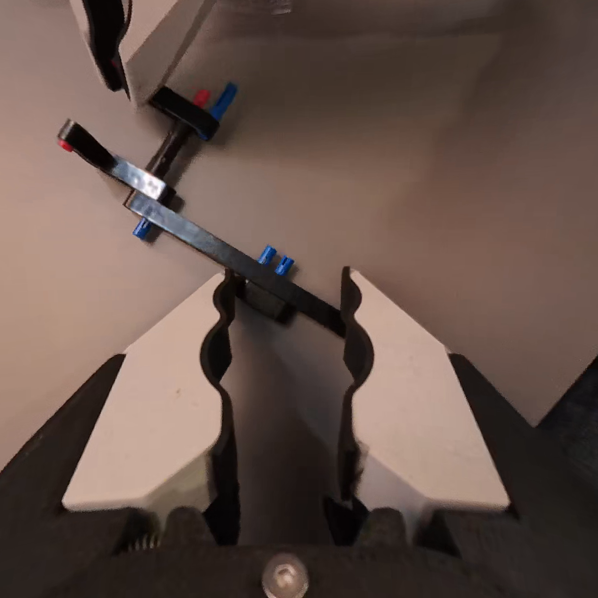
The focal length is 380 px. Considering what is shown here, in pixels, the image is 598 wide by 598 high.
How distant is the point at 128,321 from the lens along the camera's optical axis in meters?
0.15

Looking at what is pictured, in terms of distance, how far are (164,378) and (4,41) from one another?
18.0cm

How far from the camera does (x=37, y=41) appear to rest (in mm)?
166

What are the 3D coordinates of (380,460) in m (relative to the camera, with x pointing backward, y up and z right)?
(-0.067, -0.029, 0.014)

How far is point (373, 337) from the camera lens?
0.10 meters

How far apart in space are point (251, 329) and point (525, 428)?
100 millimetres

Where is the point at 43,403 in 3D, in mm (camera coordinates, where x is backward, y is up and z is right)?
(-143, -41, -100)

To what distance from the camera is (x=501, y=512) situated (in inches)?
2.37

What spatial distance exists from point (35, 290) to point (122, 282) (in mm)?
35

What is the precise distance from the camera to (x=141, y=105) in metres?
0.15

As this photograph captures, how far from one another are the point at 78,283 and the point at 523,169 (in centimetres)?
19.0

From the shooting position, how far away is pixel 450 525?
5.8 cm

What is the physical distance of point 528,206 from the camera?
0.16 metres

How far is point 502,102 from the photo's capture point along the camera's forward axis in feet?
0.56

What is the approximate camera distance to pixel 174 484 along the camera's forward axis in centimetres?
6.3

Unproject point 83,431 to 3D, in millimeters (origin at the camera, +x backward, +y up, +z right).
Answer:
(-71, -26, -42)
